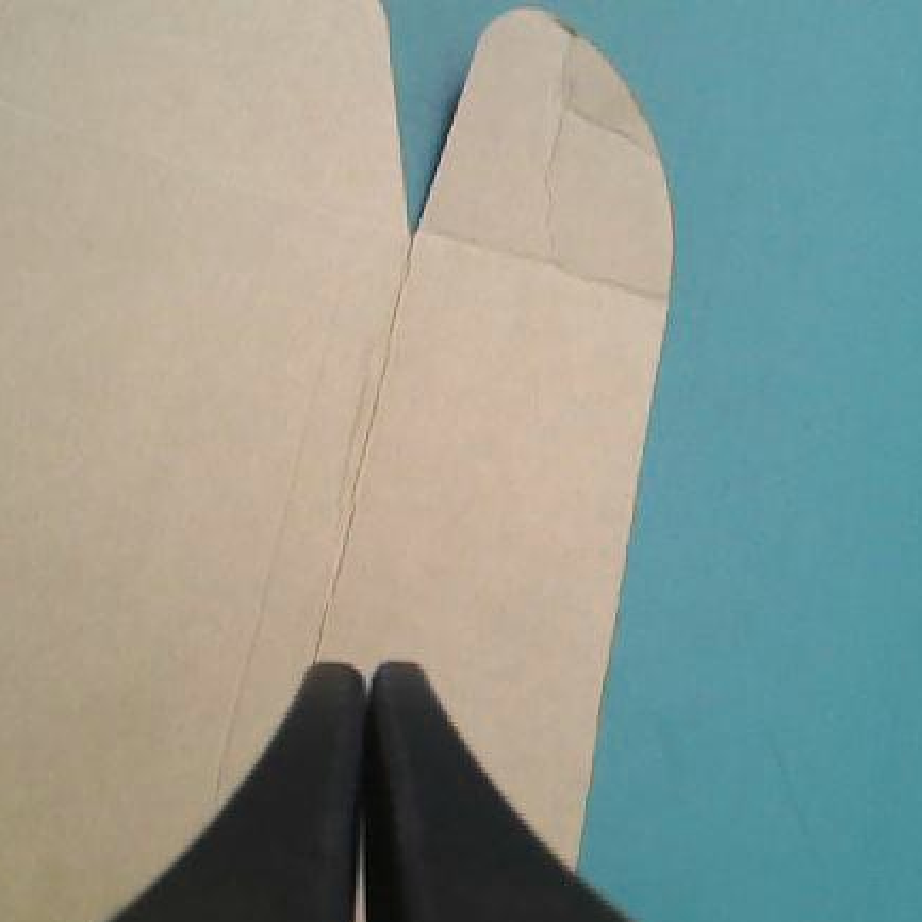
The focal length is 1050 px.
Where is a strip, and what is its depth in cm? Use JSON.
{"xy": [527, 426], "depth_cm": 37.7}
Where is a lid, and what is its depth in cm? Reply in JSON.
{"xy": [103, 426], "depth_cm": 34.9}
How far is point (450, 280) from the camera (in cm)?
38.4
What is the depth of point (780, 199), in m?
0.42
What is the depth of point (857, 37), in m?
0.44
